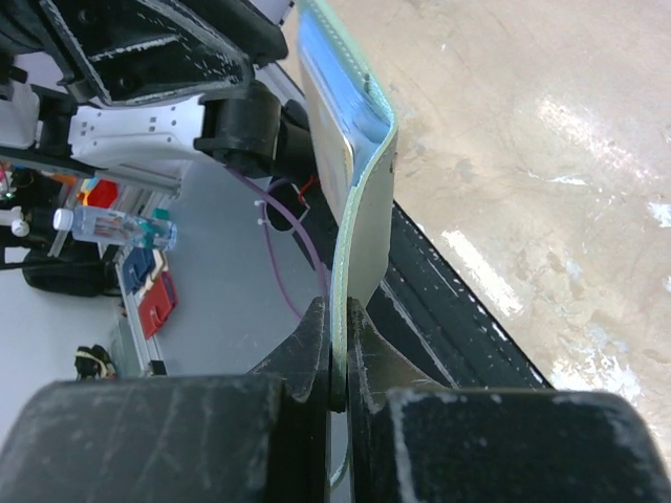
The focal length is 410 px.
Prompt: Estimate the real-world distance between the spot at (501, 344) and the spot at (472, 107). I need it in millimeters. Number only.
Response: 217

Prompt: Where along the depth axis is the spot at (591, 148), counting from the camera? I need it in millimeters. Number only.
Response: 312

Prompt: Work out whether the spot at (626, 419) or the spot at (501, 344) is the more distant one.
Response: spot at (501, 344)

